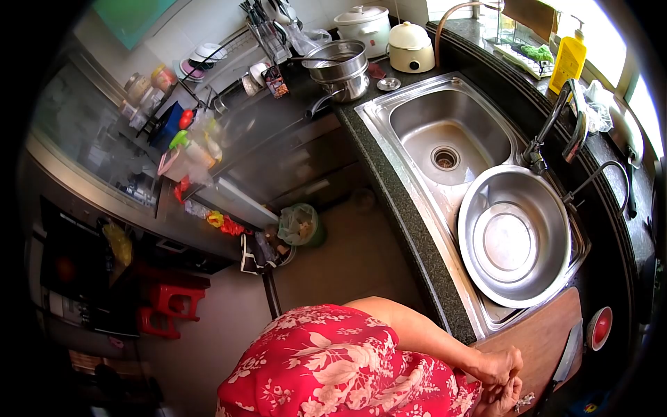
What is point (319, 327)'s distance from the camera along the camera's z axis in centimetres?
17.1

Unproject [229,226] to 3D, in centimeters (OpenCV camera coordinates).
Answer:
(-69.6, 9.8, 116.2)

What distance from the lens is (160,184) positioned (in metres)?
0.740

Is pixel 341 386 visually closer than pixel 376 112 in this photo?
Yes

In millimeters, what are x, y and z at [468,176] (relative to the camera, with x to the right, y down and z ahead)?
(450, -121, 669)

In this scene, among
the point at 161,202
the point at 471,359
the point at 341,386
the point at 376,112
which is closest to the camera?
the point at 341,386

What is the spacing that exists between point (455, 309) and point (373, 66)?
0.847 meters

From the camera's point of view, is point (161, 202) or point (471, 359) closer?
point (471, 359)

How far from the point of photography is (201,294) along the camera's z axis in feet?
4.954

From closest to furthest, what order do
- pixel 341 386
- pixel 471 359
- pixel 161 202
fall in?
pixel 341 386
pixel 471 359
pixel 161 202

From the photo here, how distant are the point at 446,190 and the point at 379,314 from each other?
1.192 ft

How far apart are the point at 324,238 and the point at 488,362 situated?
119.7cm

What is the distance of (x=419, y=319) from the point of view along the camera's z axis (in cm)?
27.9

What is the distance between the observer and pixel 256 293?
139.1 cm

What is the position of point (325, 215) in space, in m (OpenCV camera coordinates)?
(-0.119, 0.030, 1.388)

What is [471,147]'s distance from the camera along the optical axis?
66.0 cm

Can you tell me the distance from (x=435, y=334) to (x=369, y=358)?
20.3 centimetres

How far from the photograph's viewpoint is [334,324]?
0.604 feet

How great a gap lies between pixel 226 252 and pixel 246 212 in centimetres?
35.1

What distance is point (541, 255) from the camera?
0.385 m

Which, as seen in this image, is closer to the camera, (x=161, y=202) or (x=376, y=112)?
(x=376, y=112)

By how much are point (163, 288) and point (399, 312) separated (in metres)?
1.866

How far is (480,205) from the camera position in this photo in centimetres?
47.2
